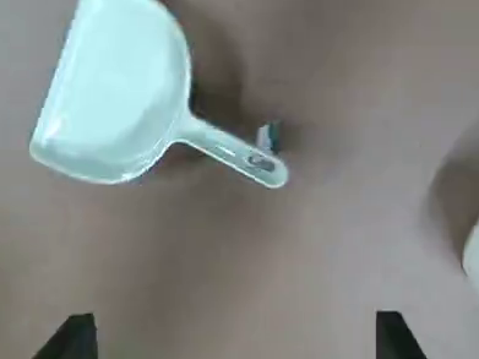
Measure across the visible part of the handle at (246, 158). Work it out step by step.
Actual size ≈ 12.3 cm
Edge pixels: (181, 126), (287, 179)
Size in the image = √((287 − 181)² + (179 − 126)²) = 119 px
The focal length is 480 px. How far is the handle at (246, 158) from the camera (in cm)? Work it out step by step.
Distance from the camera = focal length × actual size / size in the image = 480 × 12.3 / 119 = 49.6 cm
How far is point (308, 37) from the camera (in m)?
0.536
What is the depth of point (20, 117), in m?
0.568
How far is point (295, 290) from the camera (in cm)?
60.3
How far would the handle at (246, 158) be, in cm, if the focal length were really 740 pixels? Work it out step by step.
Distance from the camera = focal length × actual size / size in the image = 740 × 12.3 / 119 = 76.5 cm
